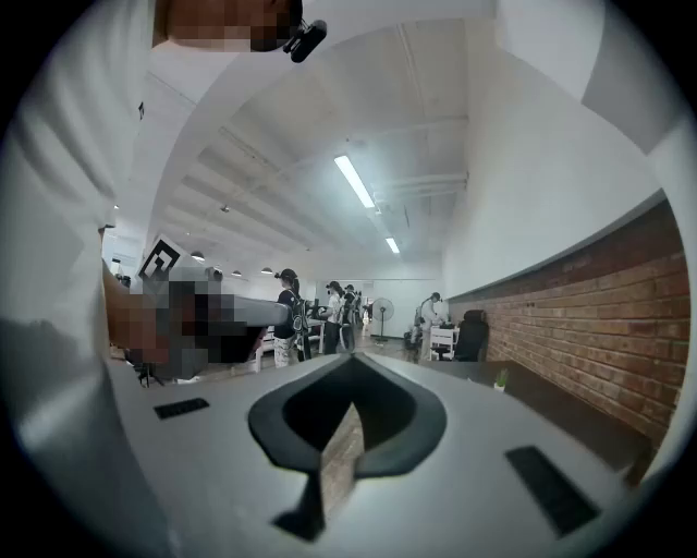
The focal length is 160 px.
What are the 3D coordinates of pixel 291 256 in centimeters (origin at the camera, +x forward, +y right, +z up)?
(662.6, -260.8, 71.1)

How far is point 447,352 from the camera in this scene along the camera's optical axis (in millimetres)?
2218

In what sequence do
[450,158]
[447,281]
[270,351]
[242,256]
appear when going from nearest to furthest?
[450,158], [270,351], [447,281], [242,256]

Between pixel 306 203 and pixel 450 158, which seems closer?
pixel 450 158

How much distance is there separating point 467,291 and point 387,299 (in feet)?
11.34

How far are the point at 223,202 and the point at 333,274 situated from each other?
4.20 meters

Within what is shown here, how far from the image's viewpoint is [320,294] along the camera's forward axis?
20.039ft

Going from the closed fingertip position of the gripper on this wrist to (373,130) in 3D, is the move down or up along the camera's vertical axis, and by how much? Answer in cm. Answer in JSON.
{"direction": "up", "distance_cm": 188.7}

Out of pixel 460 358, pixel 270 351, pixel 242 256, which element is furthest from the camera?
pixel 242 256

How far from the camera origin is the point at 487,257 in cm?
139.4

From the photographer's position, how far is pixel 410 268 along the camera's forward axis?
17.744 ft

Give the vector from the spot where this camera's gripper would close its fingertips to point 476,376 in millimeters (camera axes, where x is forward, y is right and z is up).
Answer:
(684, 788, -601)

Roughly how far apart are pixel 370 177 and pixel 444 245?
3.21 meters

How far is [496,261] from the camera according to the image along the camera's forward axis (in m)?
1.20

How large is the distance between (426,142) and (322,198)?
235.6cm

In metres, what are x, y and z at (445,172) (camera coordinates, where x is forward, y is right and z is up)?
(2.077, 1.416, 1.541)

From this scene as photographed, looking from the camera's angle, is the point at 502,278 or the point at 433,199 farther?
the point at 433,199

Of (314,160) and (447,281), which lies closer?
(314,160)

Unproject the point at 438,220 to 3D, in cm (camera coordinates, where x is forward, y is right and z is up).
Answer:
(350.2, 199.8, 124.1)

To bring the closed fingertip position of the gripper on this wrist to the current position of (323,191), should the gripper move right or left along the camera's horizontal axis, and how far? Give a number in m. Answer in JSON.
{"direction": "left", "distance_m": 0.593}

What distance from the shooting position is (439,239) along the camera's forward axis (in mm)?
4478

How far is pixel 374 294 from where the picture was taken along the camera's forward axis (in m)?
5.72

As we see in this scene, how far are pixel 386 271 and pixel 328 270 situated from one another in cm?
217.4

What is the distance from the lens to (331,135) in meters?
1.83

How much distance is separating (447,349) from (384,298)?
3.46m

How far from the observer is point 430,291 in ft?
16.72

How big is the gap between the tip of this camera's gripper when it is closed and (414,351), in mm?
4896
